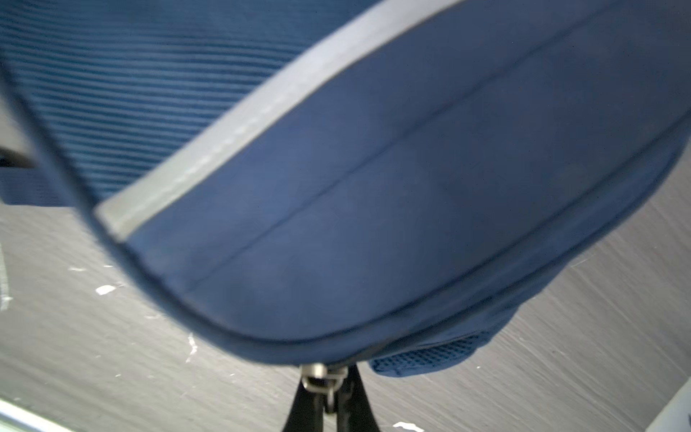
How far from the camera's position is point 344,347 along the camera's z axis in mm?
69

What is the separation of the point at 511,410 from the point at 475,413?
0.04m

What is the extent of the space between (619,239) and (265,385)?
0.36 metres

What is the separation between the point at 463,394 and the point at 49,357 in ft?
1.23

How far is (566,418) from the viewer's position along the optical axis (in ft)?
0.87

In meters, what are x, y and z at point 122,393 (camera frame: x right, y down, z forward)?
(-0.183, 0.144, 0.210)

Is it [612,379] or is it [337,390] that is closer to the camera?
[337,390]

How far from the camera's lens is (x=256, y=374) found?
8.64 inches

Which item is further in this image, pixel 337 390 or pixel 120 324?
pixel 120 324

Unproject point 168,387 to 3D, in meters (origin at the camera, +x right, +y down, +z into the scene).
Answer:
(-0.144, 0.142, 0.213)

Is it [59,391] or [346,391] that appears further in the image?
[59,391]

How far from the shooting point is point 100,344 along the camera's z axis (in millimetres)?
201

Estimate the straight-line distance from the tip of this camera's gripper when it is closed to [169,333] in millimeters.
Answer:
181

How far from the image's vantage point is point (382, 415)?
0.24 m

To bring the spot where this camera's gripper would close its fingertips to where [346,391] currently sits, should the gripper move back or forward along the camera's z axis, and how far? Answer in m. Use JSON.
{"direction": "back", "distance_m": 0.027}

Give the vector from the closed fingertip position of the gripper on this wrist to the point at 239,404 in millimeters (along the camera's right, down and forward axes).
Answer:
(-85, 112, 128)

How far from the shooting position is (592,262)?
23.7 cm

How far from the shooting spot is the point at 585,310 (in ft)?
0.80

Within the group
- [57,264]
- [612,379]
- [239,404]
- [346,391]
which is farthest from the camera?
[612,379]

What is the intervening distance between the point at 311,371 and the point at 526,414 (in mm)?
323

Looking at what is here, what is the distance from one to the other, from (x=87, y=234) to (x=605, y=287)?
46.8cm

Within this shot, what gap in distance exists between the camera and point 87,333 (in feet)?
0.65

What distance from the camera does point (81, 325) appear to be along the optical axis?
19.7 centimetres

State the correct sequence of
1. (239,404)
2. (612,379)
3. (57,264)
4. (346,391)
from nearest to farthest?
1. (346,391)
2. (57,264)
3. (239,404)
4. (612,379)

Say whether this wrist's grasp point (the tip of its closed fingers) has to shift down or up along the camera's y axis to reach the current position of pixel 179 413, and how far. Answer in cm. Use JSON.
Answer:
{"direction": "down", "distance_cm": 11.6}

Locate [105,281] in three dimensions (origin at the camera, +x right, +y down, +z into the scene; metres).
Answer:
(-0.181, 0.049, 0.193)

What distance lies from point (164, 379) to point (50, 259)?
0.13 metres
